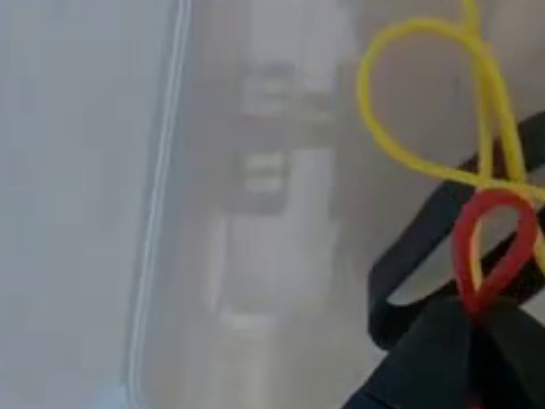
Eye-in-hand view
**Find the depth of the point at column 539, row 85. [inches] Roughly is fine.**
6in, roughly.

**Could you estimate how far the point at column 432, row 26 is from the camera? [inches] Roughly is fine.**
Depth: 6in.

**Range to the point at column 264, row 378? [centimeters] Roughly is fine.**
17cm from the camera.

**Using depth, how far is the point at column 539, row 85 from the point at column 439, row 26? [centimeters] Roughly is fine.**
Somewhere around 2cm.

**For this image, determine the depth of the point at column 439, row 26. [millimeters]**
141mm from the camera.

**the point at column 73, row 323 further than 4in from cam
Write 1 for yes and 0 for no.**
1

